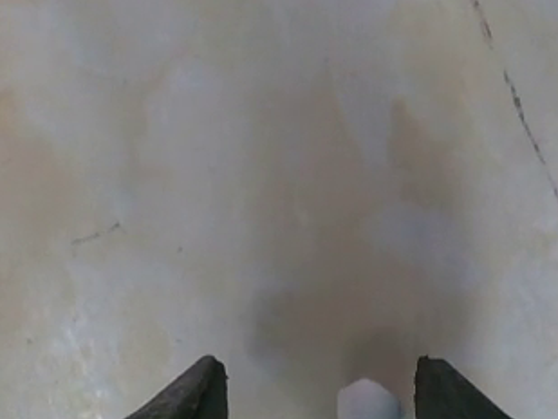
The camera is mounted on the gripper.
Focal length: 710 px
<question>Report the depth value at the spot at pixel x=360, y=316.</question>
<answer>It's 152 mm away.</answer>
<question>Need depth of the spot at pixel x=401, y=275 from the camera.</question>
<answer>Around 149 mm.</answer>
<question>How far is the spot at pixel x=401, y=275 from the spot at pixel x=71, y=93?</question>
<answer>Close to 82 mm.</answer>
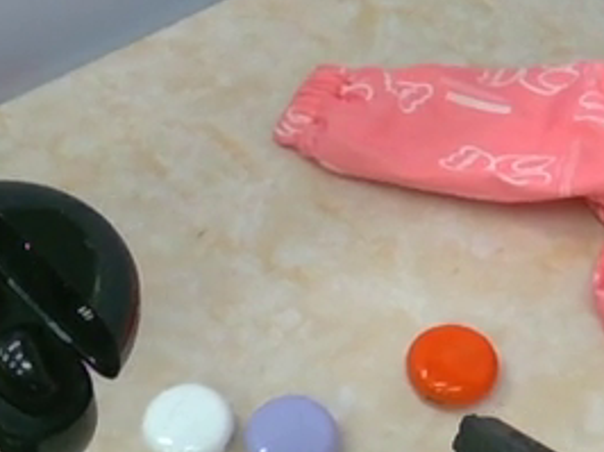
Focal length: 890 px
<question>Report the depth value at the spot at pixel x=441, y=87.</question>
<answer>It's 619 mm away.</answer>
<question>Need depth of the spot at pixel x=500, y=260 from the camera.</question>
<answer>Around 552 mm.</answer>
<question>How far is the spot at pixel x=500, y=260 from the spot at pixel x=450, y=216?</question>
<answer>Close to 46 mm.</answer>
